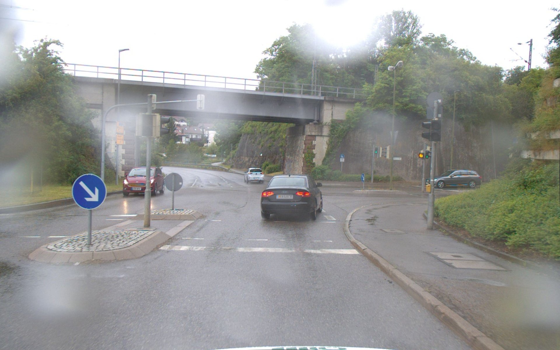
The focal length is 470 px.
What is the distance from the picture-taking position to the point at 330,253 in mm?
8988

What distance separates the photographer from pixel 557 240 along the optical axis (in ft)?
24.9

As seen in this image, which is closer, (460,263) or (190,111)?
(460,263)

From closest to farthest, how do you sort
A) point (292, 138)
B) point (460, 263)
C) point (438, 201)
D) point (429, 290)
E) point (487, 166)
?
point (429, 290)
point (460, 263)
point (438, 201)
point (487, 166)
point (292, 138)

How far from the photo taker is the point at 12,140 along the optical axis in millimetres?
29478

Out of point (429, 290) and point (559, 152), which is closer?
point (429, 290)

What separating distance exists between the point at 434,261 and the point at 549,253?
5.90 ft

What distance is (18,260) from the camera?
25.1 ft

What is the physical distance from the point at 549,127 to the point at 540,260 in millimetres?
7643

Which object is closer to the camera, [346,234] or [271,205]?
[346,234]

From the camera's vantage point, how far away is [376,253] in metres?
8.53

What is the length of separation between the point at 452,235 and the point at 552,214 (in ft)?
8.80

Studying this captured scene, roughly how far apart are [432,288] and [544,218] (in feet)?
14.9

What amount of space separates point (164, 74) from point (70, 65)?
815 cm

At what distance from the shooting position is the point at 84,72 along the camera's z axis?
42.3 metres

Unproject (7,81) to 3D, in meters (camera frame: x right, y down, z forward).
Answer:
(-18.42, -5.75, 31.28)

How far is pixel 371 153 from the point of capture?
45.5 m

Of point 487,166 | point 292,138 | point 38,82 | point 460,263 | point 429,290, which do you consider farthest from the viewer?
point 292,138

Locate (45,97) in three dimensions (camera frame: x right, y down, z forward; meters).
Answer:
(-16.30, -4.83, 32.14)

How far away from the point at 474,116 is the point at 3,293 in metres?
43.7

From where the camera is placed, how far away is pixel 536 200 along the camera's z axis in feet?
34.7

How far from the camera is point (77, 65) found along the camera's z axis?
42.2 metres

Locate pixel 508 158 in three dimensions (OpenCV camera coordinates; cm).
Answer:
(802, -48, 1683)
